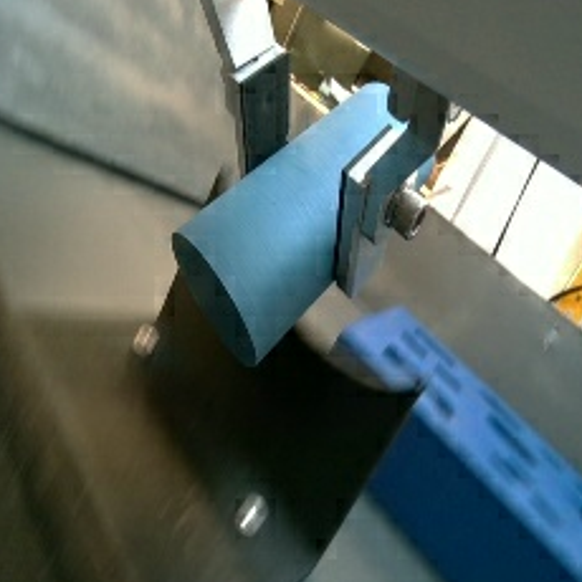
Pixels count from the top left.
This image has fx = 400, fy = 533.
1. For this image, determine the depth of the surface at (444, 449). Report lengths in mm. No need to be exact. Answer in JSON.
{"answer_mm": 206}
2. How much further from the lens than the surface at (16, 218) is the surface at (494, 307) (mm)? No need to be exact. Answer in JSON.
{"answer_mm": 318}
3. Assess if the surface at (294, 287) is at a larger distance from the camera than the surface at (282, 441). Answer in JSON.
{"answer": false}
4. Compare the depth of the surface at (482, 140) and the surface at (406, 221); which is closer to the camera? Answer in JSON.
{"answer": "surface at (406, 221)"}
